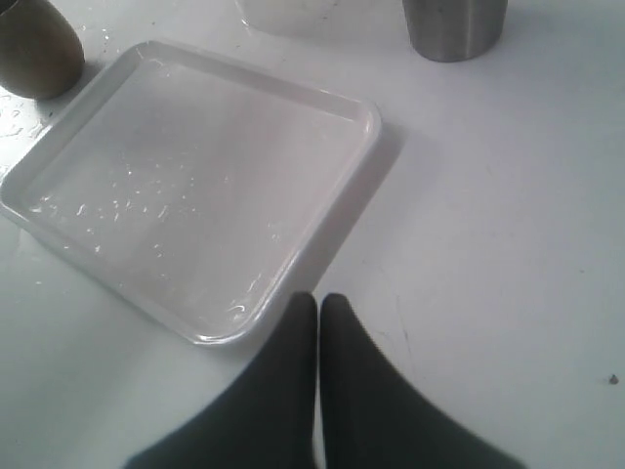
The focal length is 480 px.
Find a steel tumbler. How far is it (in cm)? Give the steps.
Pixel: (454, 24)
Edge pixels: (407, 31), (501, 31)
Size in the image = 501 − 407 = 94 px
Actual size ≈ 5.9 cm
Depth = focal length × actual size / size in the image = 480 × 5.9 / 94 = 30.1 cm
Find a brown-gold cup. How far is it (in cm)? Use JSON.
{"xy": [34, 44], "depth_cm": 37.2}
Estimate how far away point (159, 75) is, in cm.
39.4
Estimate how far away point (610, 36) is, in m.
0.302
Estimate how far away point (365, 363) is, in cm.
8.4
